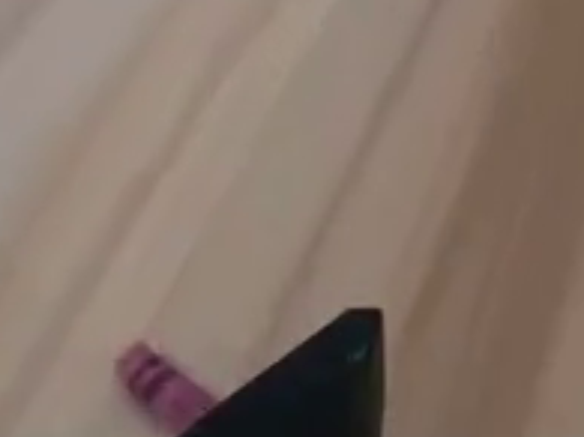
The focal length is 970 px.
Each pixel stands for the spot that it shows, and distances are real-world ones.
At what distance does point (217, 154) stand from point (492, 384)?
8.0 centimetres

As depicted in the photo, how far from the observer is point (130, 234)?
0.669 ft

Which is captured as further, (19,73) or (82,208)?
(19,73)

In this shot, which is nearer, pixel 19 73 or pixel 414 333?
pixel 414 333

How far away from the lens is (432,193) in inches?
7.81

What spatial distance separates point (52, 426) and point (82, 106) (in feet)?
0.257

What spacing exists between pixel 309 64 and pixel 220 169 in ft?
0.115

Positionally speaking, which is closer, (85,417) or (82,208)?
(85,417)

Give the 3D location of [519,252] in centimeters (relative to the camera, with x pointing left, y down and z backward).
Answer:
(-4.5, 0.7, -18.6)

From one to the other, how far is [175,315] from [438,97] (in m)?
0.074

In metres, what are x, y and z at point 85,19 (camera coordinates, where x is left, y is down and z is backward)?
(0.049, -0.049, -0.247)

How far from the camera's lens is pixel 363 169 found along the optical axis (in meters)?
0.205

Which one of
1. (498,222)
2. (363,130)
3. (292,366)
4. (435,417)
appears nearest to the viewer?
(292,366)

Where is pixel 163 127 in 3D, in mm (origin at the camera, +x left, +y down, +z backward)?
(27, -20, -221)

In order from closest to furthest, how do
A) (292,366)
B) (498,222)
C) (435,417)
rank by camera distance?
1. (292,366)
2. (435,417)
3. (498,222)

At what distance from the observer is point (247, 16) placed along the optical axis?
24.0 cm

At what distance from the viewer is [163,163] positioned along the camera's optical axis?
0.214 meters

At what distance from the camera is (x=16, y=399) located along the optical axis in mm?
185

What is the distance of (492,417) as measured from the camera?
0.167 m

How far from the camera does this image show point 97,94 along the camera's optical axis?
0.230m

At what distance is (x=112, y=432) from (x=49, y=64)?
99 millimetres

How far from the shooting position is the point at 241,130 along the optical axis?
21.7 centimetres

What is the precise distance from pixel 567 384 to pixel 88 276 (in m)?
0.095
